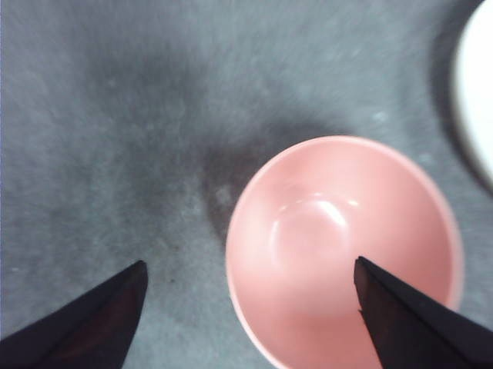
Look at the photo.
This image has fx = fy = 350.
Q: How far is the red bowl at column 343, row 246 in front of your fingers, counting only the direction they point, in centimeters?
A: Along the gripper's pointing direction, the red bowl at column 343, row 246 lies ahead of the fingertips by 8.9 cm.
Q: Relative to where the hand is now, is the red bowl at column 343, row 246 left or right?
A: From the hand's current position, the red bowl at column 343, row 246 is to the right.
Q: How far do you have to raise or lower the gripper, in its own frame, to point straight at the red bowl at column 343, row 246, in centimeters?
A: In gripper coordinates, the vertical correction needed to align with the red bowl at column 343, row 246 is 4.3 cm down.
